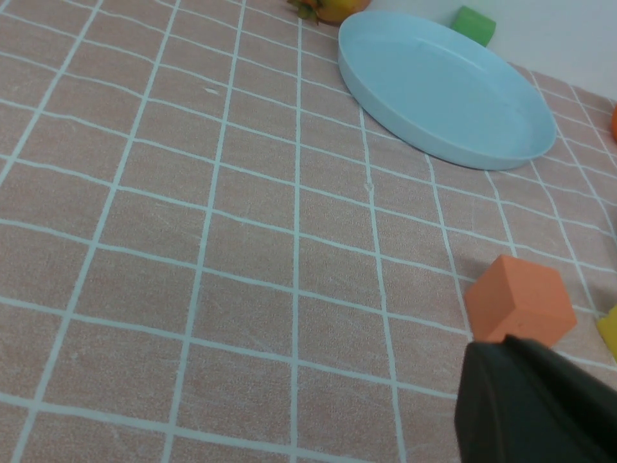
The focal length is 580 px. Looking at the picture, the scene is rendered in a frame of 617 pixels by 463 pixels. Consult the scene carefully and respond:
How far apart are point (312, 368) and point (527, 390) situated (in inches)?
6.83

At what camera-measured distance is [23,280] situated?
0.227 meters

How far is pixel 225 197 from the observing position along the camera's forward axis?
0.317m

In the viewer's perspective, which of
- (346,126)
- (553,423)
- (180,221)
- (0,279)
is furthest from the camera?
(346,126)

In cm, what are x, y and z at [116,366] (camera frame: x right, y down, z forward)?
(-7.4, 5.2, 22.0)

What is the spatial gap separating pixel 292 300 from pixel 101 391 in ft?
0.347

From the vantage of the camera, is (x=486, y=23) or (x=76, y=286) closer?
(x=76, y=286)

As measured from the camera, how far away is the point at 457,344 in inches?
12.58

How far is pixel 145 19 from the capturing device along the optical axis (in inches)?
16.04

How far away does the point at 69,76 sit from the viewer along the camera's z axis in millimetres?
327

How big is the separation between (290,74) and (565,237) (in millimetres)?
233

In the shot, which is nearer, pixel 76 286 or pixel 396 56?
pixel 76 286

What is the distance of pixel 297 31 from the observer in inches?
19.78

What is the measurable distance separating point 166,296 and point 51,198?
7.1 cm

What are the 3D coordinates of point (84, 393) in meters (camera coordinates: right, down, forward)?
(-0.081, 0.059, 0.207)

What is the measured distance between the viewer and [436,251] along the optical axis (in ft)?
1.220

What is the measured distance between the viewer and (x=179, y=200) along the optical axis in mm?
299

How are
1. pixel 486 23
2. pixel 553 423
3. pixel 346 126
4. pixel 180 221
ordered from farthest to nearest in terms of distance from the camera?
pixel 486 23, pixel 346 126, pixel 180 221, pixel 553 423

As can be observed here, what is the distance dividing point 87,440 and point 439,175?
31.1 cm

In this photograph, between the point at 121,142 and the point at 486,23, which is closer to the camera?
the point at 121,142

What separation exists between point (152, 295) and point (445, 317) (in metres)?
0.167

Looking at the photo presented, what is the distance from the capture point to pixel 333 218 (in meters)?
0.350

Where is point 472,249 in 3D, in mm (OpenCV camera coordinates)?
(106, 12, 384)
